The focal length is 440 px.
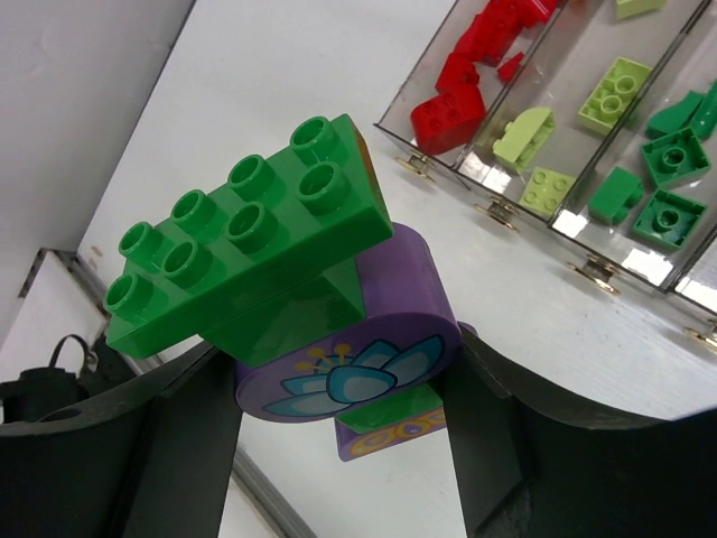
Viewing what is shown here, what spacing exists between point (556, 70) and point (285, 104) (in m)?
0.281

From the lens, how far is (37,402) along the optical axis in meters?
0.438

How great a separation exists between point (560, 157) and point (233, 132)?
0.367 m

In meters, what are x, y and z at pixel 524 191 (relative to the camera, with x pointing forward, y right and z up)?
(0.341, 0.127, 0.063)

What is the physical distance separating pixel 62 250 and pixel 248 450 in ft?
1.638

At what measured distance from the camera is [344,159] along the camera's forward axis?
0.085 meters

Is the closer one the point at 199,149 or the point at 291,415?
the point at 291,415

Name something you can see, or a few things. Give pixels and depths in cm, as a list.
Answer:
- dark green brick (252, 247): 7.9 cm

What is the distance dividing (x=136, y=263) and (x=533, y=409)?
82 mm

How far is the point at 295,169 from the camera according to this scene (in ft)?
0.294

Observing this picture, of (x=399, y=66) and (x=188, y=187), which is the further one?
(x=188, y=187)

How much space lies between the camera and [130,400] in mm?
82

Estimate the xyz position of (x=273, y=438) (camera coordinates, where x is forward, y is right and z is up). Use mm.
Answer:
(454, -89, -171)

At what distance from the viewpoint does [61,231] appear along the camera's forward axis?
2.306 feet

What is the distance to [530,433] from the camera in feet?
0.221

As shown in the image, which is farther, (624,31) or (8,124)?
(8,124)

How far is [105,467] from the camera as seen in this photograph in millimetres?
64

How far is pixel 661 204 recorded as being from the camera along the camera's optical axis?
0.306 meters
